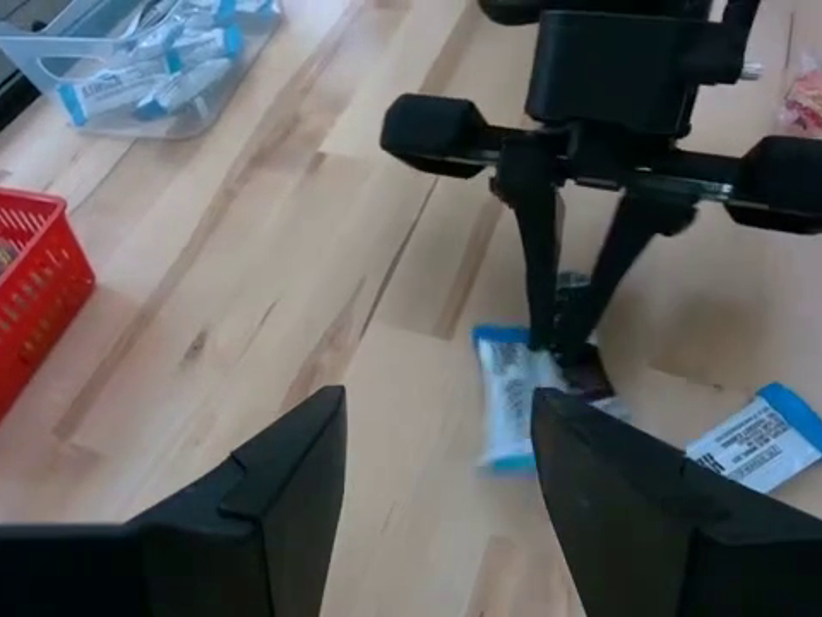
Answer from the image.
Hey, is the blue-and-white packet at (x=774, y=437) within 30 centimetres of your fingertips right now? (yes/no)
Yes

